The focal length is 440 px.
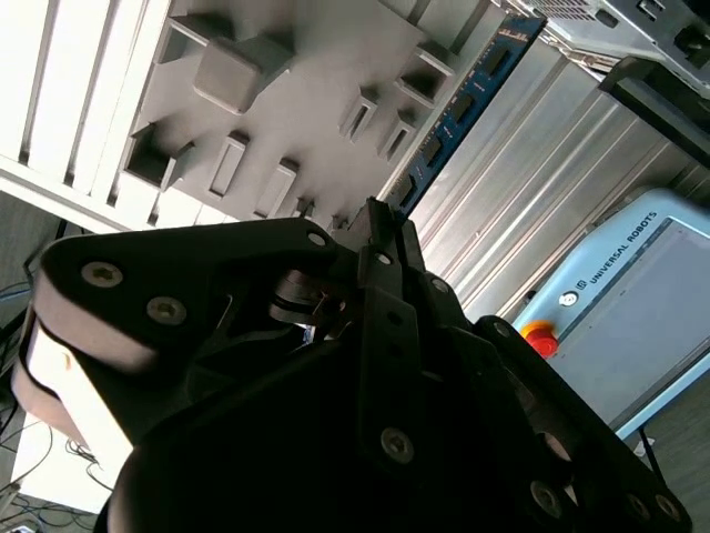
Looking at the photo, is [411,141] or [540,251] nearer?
[411,141]

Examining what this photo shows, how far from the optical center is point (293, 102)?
0.35 meters

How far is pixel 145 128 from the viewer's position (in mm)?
355

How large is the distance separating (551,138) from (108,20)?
1.205 ft

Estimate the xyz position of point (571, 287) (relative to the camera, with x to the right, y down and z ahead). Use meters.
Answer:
(0.202, 0.022, 0.405)

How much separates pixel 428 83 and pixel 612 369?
365mm

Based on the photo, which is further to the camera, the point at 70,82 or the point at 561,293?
the point at 561,293

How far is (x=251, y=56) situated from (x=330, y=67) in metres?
0.13

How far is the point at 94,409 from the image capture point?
7.1 cm

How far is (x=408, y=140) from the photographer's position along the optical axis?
0.35 metres

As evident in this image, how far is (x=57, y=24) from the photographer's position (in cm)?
33.4

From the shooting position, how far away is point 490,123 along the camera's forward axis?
1.206ft

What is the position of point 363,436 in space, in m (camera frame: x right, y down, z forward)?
(0.001, 0.026, 0.066)

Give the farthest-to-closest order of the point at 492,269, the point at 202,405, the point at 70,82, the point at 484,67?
1. the point at 492,269
2. the point at 70,82
3. the point at 484,67
4. the point at 202,405

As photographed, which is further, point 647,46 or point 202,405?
point 647,46

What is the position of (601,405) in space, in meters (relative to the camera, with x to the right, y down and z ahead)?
(0.285, 0.164, 0.500)

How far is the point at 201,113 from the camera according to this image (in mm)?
360

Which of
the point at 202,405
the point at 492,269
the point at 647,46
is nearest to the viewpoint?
the point at 202,405

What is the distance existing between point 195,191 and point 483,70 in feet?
1.00

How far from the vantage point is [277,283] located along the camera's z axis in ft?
0.36

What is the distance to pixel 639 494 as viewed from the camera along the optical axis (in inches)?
3.34

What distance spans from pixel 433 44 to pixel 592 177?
0.19 m

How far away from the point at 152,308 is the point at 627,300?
45.9cm
